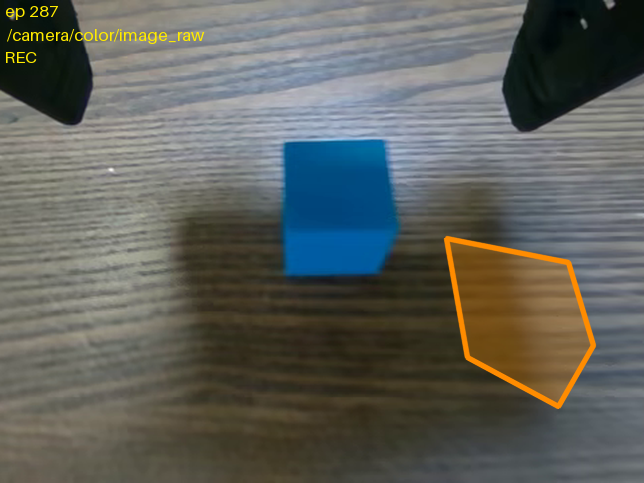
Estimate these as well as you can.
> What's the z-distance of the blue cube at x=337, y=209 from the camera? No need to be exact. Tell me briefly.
Its depth is about 10 cm.
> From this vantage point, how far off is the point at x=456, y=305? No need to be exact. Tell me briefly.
Its depth is about 12 cm.
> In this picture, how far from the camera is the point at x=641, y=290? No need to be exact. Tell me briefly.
The depth is 12 cm.
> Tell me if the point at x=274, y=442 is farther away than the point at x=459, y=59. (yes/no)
No
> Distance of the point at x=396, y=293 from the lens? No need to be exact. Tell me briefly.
Approximately 12 cm.
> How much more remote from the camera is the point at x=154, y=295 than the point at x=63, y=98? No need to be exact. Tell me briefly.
The gap is 3 cm.
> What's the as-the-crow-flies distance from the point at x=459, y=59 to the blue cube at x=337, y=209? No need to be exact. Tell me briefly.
They're about 9 cm apart.
